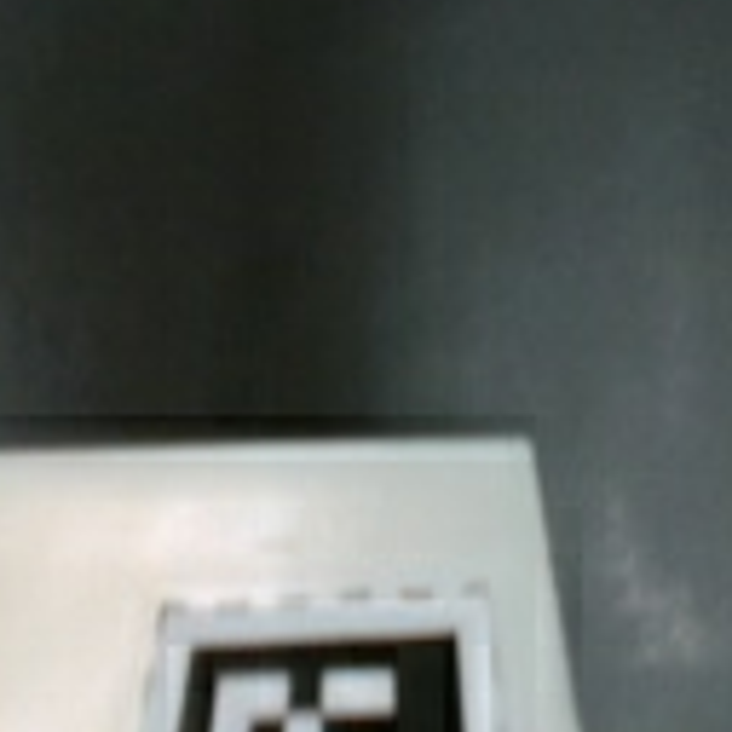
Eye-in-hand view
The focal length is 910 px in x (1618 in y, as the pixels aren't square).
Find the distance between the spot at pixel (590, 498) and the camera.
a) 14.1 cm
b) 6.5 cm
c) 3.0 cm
a) 14.1 cm

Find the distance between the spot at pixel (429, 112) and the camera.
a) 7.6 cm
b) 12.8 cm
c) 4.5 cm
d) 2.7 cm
b) 12.8 cm

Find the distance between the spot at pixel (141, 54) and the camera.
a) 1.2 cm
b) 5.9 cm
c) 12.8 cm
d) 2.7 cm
c) 12.8 cm

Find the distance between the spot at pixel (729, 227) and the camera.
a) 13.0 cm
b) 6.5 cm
a) 13.0 cm

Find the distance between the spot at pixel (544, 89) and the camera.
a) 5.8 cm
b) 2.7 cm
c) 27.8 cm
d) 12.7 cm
d) 12.7 cm

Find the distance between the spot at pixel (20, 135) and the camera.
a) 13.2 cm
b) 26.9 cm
a) 13.2 cm

